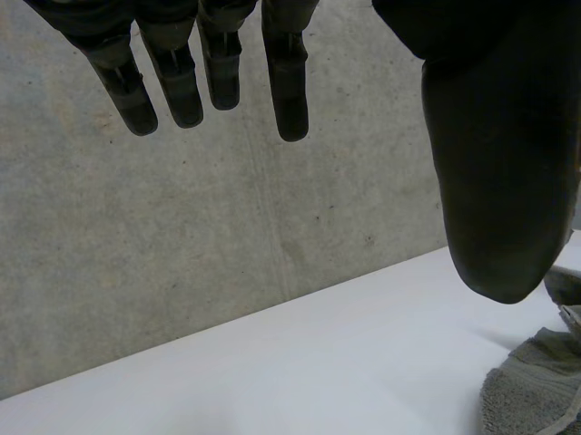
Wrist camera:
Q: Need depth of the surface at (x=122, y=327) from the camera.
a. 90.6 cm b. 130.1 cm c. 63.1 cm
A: c
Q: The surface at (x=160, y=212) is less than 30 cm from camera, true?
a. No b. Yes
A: a
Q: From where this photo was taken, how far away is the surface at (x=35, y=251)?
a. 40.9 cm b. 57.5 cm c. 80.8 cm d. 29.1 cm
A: b
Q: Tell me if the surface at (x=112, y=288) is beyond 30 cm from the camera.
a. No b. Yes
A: b
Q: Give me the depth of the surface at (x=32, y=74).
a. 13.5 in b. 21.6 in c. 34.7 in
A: b
